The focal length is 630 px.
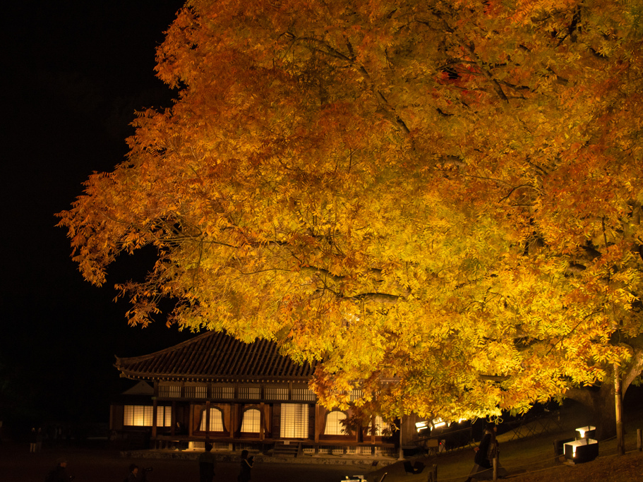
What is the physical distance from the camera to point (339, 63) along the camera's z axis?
10.6 meters

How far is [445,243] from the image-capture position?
9.73 m

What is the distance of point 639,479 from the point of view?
31.7 feet

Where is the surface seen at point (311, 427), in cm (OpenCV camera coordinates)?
(-45, 839, 2818)

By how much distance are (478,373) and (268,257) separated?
3999 millimetres

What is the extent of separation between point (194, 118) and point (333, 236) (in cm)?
348

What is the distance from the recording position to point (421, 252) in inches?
395

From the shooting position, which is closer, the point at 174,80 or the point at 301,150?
the point at 301,150

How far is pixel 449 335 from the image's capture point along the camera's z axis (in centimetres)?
1017

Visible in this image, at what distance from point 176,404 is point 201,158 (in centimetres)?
2089

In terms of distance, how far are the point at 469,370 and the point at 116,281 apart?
43.5 m

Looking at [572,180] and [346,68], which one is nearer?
[572,180]

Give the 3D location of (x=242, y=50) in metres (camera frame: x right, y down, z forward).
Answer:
(-1.40, -3.36, 11.02)

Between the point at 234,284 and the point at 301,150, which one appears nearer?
the point at 301,150

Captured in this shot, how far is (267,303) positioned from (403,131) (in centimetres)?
390

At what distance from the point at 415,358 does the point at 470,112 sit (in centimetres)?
430

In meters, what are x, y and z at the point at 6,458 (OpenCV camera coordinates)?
(-13.26, 9.15, 26.14)

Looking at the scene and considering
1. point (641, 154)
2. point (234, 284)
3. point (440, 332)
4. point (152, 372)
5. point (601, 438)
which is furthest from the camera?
point (152, 372)

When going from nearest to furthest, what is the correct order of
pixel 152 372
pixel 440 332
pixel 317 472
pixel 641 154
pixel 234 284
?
1. pixel 641 154
2. pixel 440 332
3. pixel 234 284
4. pixel 317 472
5. pixel 152 372

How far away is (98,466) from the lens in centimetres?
2392

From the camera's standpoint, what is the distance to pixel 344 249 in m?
10.4

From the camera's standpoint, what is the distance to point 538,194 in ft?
30.7

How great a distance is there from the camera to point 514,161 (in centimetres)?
927
